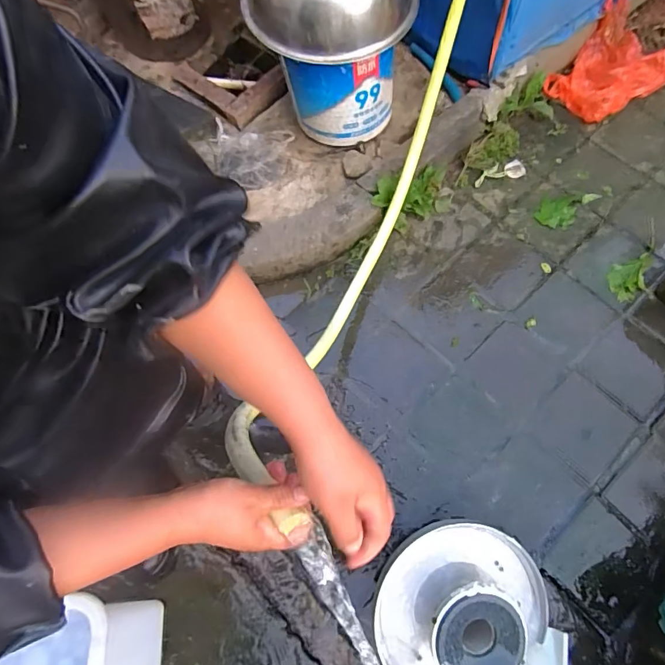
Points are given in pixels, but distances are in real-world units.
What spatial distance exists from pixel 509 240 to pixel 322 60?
1.823 feet

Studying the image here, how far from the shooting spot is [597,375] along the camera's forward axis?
88.7 centimetres

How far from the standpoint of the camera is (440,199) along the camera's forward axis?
108.5 centimetres

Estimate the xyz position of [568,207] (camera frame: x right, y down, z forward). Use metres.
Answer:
(0.589, -0.308, 1.040)

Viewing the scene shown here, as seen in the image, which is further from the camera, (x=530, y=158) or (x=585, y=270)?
(x=530, y=158)

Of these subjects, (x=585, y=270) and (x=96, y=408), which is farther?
(x=585, y=270)

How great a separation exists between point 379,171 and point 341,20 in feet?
0.94

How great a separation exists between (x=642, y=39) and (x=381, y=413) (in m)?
1.33

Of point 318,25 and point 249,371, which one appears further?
point 318,25

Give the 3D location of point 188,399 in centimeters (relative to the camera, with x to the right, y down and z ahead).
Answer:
(-24.1, 11.9, 78.7)

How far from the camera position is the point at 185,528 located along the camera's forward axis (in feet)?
1.17

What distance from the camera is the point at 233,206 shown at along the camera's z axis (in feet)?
0.94

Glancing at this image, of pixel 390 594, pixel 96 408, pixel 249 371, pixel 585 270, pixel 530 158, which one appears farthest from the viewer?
pixel 530 158

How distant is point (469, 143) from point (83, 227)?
1.08 metres

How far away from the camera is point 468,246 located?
1.05m

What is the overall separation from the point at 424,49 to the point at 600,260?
0.71 m

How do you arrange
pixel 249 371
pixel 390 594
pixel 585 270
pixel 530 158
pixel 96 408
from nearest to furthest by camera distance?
1. pixel 249 371
2. pixel 96 408
3. pixel 390 594
4. pixel 585 270
5. pixel 530 158

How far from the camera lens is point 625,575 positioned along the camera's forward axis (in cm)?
73.7

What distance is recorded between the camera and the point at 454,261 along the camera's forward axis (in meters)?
1.03

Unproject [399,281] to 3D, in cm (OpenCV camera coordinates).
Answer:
(16.7, -11.8, 103.4)

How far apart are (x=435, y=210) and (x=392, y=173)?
5.54 inches

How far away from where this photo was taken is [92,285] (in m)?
0.26

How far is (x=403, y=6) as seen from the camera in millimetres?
883
